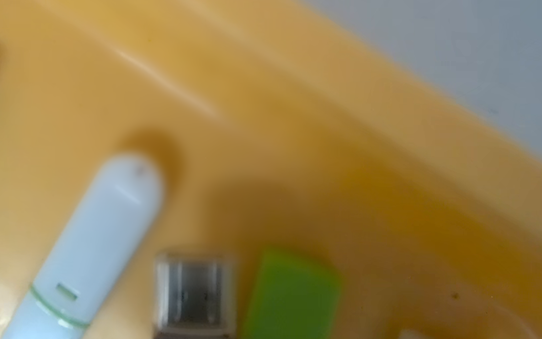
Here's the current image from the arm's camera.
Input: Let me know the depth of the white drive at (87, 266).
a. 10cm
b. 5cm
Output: a. 10cm
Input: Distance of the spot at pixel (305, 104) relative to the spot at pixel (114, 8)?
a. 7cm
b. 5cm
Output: b. 5cm
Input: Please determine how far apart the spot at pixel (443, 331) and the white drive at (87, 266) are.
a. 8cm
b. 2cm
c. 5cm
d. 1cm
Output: a. 8cm
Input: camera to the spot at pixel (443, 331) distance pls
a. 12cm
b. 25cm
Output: a. 12cm
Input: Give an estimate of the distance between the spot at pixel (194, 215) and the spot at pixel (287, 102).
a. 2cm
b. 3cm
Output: b. 3cm
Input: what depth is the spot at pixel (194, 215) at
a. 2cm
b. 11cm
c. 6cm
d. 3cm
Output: b. 11cm
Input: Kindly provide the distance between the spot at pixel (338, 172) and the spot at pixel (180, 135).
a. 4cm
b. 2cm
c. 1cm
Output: a. 4cm
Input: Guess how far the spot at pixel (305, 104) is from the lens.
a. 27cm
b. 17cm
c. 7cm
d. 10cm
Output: d. 10cm
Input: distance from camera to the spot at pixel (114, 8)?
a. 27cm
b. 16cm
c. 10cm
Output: c. 10cm
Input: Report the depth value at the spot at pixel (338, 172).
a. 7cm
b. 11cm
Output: b. 11cm
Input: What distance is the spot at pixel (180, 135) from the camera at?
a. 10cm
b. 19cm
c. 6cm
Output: a. 10cm
